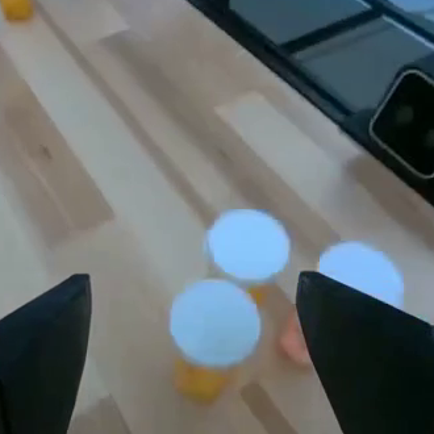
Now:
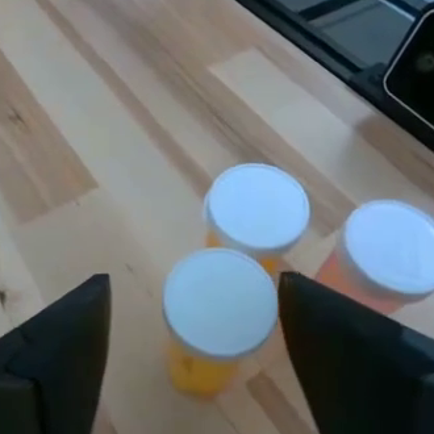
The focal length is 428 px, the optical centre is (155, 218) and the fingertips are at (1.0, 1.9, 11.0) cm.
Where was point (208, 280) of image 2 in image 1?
[206, 306]
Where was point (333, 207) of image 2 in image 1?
[317, 241]
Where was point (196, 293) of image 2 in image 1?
[196, 313]
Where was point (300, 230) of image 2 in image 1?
[281, 265]
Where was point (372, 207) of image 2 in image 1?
[340, 249]
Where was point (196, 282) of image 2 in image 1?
[196, 304]
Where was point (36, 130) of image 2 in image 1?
[61, 164]
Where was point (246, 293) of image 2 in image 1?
[236, 315]
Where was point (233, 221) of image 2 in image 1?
[226, 257]
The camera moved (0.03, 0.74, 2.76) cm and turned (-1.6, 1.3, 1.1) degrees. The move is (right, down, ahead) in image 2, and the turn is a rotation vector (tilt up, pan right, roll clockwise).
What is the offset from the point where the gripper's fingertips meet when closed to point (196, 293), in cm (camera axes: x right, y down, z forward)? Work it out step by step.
Same point in image 1: (196, 313)
Lens distortion: small
Without the rotation = (196, 313) rotated by (1.6, -1.3, -1.1) degrees = (188, 300)
Disparity in x = 188 − 196 = -8 px, too small to triangulate
Depth by eye ≈ 9.7 cm
Right of the camera = (x − centre x) × depth / focal length = (196 − 155) × 9.7 / 428 = 0.9 cm
Down from the camera = (y − centre y) × depth / focal length = (293 − 218) × 9.7 / 428 = 1.7 cm
Offset = (right, down, depth) − fingertips = (0.9, 1.7, 9.7) − (1.0, 1.9, 11.0) = (-0.1, -0.2, -1.3) cm
Would closing now pinch that exact spot? yes
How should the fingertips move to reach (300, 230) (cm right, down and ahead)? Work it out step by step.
Same point in image 1: (281, 265)
Lens distortion: small
Without the rotation = (281, 265) rotated by (1.6, -1.3, -1.1) degrees = (271, 250)
Disparity in x = 271 − 300 = -29 px
Pixels from centre = 271 − 155 = 116 px
Depth = (focal length × move right − pixels from centre × move ahead) / disparity = (428 × 0.03 − 116 × 2.76) / (-29) = (12.84 − 320.16) / (-29) = -307.32 / (-29) = 10.6 cm
Right of the camera = (x − centre x) × depth / focal length = (300 − 155) × 10.6 / 428 = 3.6 cm
Down from the camera = (y − centre y) × depth / focal length = (230 − 218) × 10.6 / 428 = 0.3 cm
Offset = (right, down, depth) − fingertips = (3.6, 0.3, 10.6) − (1.0, 1.9, 11.0) = (2.6, -1.6, -0.4) cm
Would closing now pinch that exact spot? maybe
